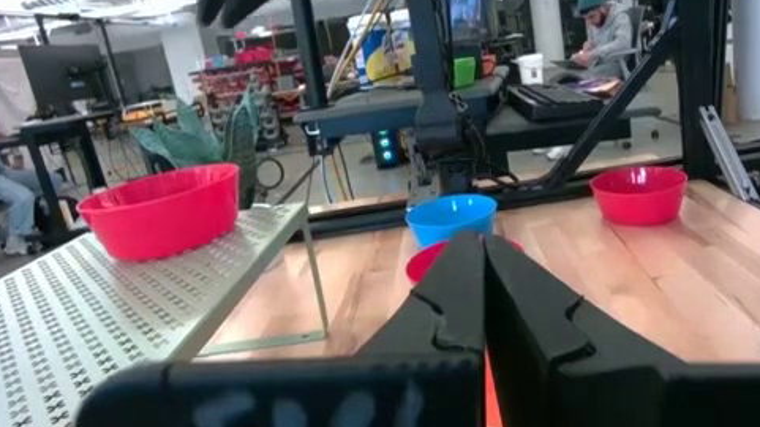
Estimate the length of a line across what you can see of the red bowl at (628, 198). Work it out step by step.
True size ≈ 11.6 cm
Edges: (594, 196), (681, 196)
Size in pixels = 681 - 594 = 87 px
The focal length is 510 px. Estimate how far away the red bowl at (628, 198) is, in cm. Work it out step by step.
Distance = focal length * true size / size in pixels = 510 * 11.6 / 87 = 68.0 cm
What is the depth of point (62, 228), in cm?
373.2
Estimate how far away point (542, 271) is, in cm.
8.5
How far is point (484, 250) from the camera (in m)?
0.095
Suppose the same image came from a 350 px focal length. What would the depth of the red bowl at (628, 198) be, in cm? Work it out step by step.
Distance = focal length * true size / size in pixels = 350 * 11.6 / 87 = 46.7 cm
